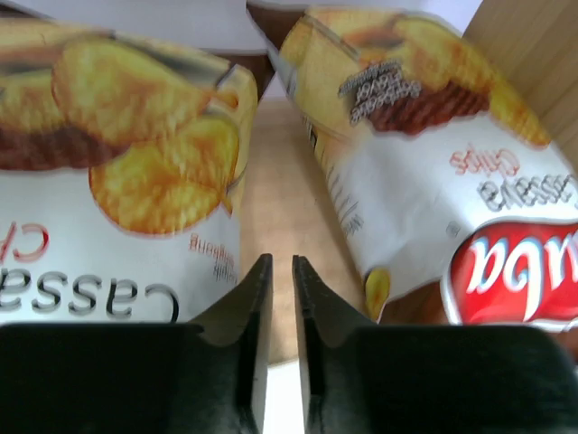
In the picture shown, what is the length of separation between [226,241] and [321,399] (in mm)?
110

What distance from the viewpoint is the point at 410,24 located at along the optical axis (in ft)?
0.668

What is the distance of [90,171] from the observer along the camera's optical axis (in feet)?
0.460

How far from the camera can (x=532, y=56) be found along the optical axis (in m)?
0.229

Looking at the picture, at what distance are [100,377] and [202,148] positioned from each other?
0.478 ft

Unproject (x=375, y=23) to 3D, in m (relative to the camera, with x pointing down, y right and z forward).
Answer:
(-0.113, 0.049, 0.200)

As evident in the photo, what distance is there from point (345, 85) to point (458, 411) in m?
0.185

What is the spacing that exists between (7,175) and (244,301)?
109 millimetres

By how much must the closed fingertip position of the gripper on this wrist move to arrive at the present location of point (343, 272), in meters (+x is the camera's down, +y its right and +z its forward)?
(0.013, 0.035, 0.067)

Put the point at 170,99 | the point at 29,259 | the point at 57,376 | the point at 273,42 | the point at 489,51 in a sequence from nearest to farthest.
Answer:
the point at 57,376
the point at 29,259
the point at 170,99
the point at 273,42
the point at 489,51

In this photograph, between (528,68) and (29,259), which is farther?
(528,68)

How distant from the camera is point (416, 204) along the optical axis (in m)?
0.163

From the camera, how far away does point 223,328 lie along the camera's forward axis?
0.075 metres

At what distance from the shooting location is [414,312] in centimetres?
15.8

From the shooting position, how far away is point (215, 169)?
0.546 ft

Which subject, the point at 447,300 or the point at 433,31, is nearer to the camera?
the point at 447,300

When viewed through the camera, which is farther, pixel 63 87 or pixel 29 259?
pixel 63 87

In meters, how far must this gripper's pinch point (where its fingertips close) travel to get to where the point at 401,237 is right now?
0.061

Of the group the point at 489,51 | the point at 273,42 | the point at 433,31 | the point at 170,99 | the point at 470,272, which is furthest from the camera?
the point at 489,51

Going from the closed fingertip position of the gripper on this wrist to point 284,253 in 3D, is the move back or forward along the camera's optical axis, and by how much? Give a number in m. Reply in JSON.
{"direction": "forward", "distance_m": 0.068}

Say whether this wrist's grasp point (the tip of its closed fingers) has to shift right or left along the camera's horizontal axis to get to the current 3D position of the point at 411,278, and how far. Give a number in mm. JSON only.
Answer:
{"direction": "right", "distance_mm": 58}

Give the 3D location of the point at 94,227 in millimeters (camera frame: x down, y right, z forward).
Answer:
(3, -73, 131)

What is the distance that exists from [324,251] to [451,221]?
0.287ft

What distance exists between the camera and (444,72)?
19.0 centimetres

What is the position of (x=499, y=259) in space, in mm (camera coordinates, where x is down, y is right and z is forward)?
(17, 88, 147)

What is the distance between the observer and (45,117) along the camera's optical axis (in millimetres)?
146
